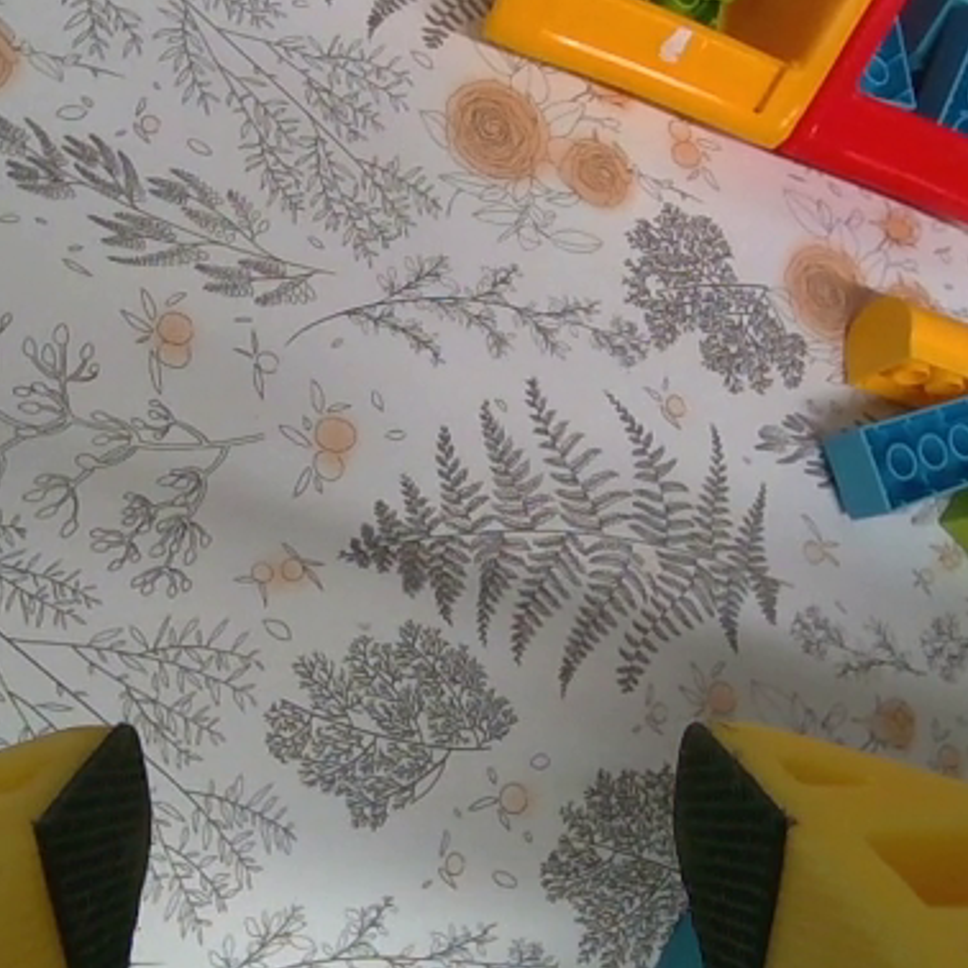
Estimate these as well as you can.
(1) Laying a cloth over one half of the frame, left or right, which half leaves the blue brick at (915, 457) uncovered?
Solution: left
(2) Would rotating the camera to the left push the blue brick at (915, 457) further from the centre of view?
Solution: yes
